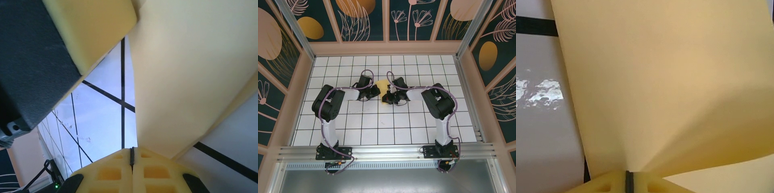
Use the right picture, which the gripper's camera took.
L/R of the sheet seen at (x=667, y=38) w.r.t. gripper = Right.
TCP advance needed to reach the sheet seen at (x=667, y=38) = 2.8 centimetres.
